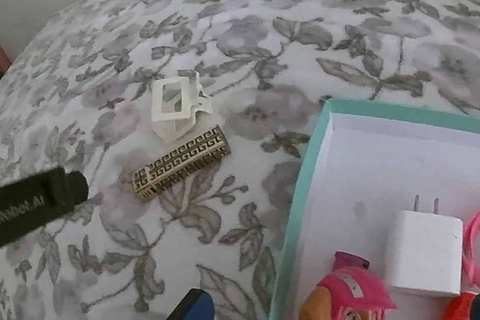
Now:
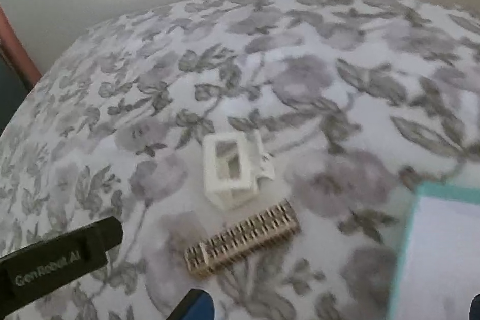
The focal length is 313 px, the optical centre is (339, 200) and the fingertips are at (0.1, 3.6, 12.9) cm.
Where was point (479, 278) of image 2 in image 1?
[389, 184]
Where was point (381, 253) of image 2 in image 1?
[298, 166]
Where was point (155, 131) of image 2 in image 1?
[115, 88]
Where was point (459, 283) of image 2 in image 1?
[369, 189]
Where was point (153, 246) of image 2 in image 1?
[108, 181]
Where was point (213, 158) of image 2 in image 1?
[159, 98]
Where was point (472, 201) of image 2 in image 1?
[378, 115]
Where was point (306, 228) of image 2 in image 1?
[235, 150]
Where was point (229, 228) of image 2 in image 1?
[169, 152]
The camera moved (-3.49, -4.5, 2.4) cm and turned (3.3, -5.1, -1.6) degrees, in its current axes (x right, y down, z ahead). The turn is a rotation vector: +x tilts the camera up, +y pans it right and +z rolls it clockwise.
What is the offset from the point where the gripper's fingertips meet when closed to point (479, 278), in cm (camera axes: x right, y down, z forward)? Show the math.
Match in image 1: (389, 184)
Lens distortion: too large to triangulate
Depth ≈ 17.5 cm
Right of the camera ≈ 8.6 cm
Down from the camera ≈ 4.8 cm
Offset = (right, down, depth) - fingertips = (8.6, 4.8, 17.5) - (0.1, 3.6, 12.9) = (8.5, 1.2, 4.6) cm
Between the fingers? no
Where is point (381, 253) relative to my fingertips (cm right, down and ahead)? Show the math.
Match in image 1: (298, 166)
Lens distortion: small
Corrected for the turn = (298, 166) rotated by (-3.3, 5.1, 1.6) degrees = (327, 184)
Disparity in y = 184 - 253 = -69 px
Pixels from centre = 184 - 200 = -16 px
Depth = (focal length * move down - pixels from centre * move ahead) / disparity = (313 * (-4.5) - (-16) * 2.4) / (-69) = (-1408.5 - (-38.4)) / (-69) = -1370.1 / (-69) = 19.9 cm
Right of the camera = (x - centre x) * depth / focal length = (381 - 339) * 19.9 / 313 = 2.7 cm
Down from the camera = (y - centre y) * depth / focal length = (253 - 200) * 19.9 / 313 = 3.4 cm
Offset = (right, down, depth) - fingertips = (2.7, 3.4, 19.9) - (0.1, 3.6, 12.9) = (2.6, -0.2, 7.0) cm
Between the fingers? no
